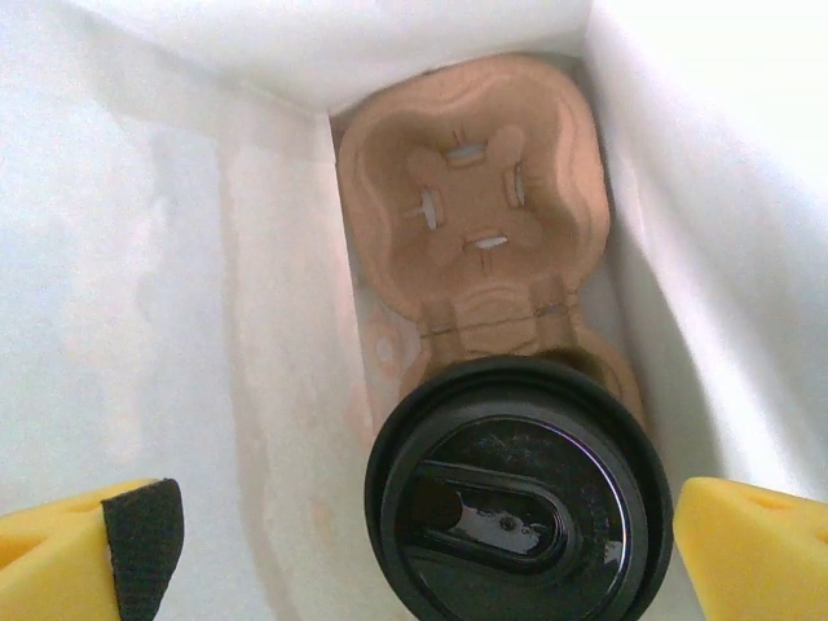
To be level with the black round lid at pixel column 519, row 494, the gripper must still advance 1.3 in.
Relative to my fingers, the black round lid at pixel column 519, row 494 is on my right.
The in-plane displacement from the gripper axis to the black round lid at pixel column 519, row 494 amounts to 1.0 in to the right and 1.3 in down.
